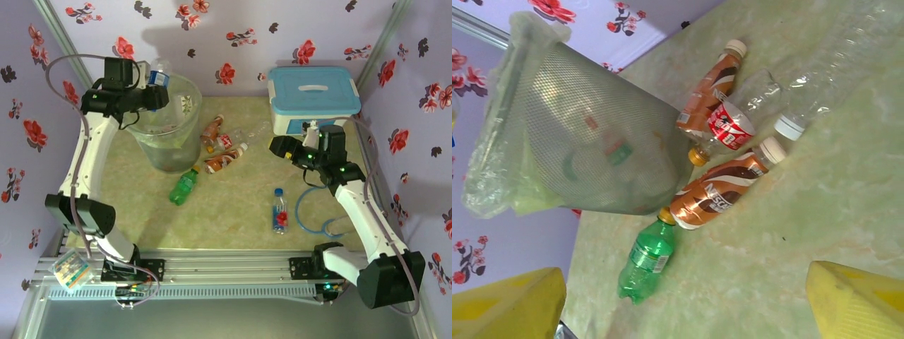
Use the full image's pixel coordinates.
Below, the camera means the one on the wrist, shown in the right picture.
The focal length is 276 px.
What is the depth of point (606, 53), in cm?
75.5
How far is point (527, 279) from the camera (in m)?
0.081
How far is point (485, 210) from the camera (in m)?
0.329
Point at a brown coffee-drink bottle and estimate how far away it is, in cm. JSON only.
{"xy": [717, 194], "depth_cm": 34.4}
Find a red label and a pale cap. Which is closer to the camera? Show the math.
Red label: pixel (731, 124), depth ≈ 34.8 cm
Pale cap: pixel (736, 48), depth ≈ 42.2 cm
Compare the depths: 34.8 < 42.2
Answer: red label
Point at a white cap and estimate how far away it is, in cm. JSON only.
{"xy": [790, 128], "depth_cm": 31.4}
